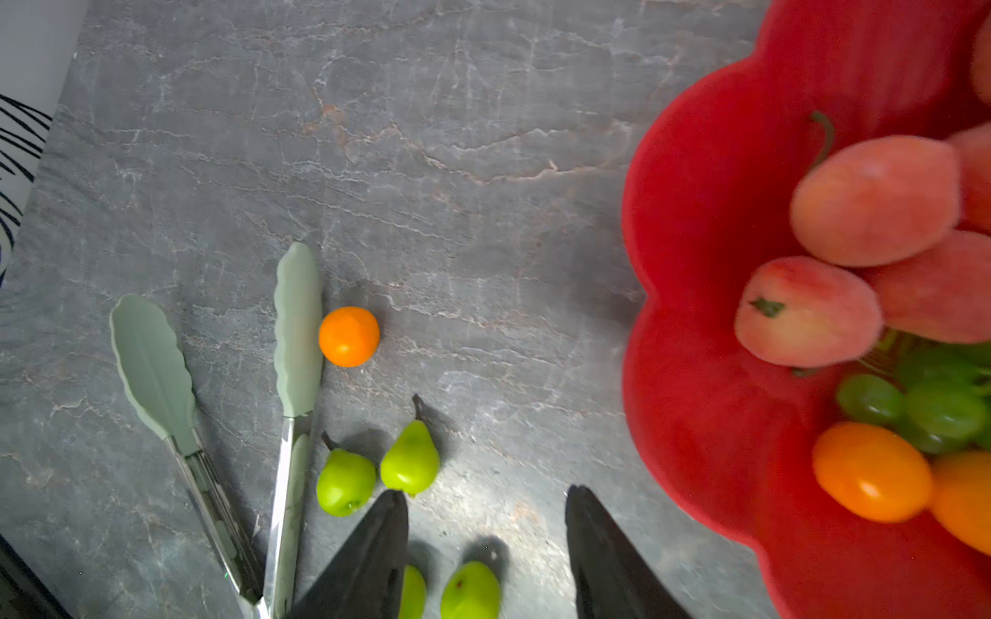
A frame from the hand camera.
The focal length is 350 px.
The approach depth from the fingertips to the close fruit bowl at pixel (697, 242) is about 8 cm.
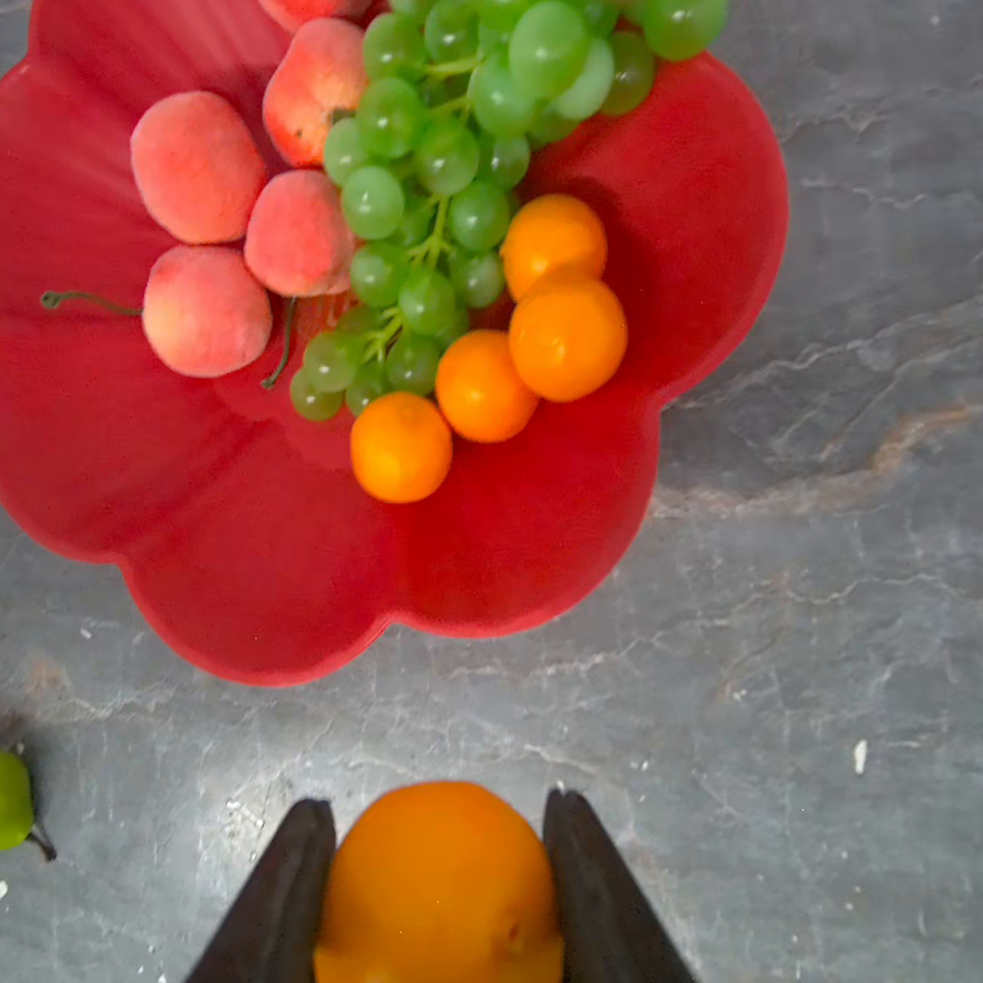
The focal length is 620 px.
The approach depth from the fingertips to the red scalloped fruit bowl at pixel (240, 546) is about 11 cm.
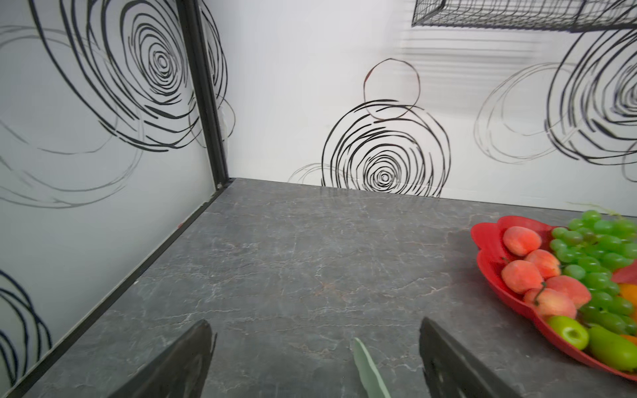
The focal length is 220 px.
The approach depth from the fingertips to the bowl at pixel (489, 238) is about 23 cm.
